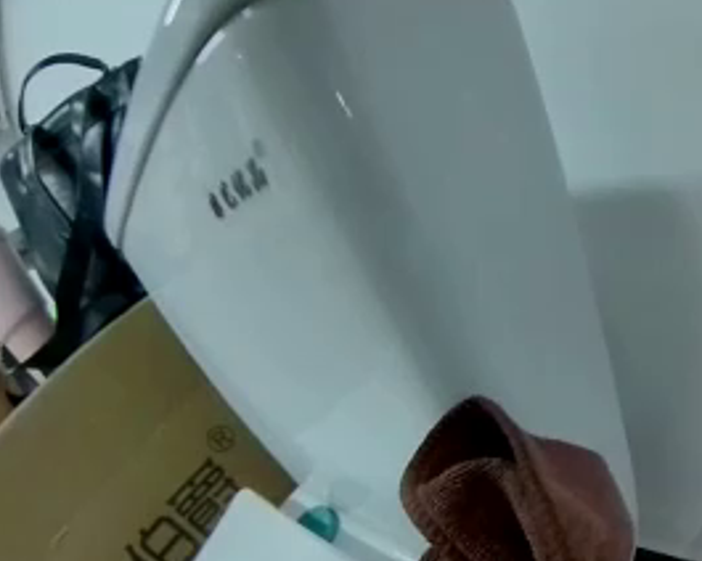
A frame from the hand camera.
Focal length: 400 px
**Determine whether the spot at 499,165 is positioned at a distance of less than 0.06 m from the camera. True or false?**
false

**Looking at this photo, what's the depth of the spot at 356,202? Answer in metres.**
The spot at 356,202 sits about 0.116 m away.

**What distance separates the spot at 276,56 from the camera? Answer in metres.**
Its depth is about 0.108 m.

